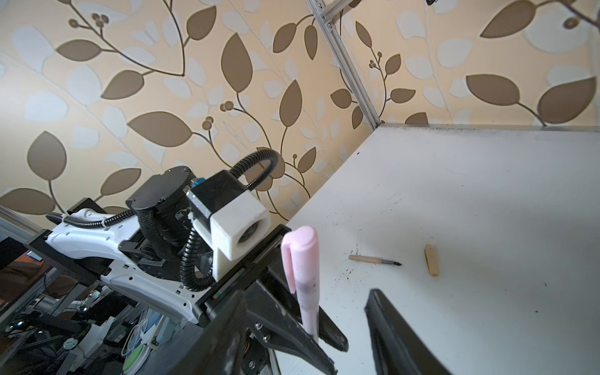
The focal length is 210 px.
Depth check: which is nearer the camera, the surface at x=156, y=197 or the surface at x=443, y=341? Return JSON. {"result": "surface at x=156, y=197"}
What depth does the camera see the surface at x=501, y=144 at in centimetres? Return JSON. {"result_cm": 47.0}
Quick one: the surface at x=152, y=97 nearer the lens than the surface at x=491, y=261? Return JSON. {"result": false}
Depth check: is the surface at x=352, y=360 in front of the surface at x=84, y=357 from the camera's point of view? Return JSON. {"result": true}
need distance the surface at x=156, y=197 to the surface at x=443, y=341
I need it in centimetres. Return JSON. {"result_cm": 41.5}
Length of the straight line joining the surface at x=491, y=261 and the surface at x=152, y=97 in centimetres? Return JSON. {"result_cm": 85.3}
